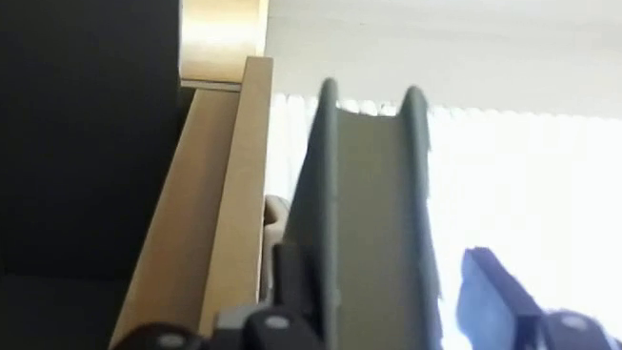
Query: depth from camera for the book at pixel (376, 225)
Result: Approximately 17.8cm.
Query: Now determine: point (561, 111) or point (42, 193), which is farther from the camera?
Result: Point (561, 111) is farther.
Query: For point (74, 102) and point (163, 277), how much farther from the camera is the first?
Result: 22.3cm, approximately.
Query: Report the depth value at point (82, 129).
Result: About 58.2cm from the camera.
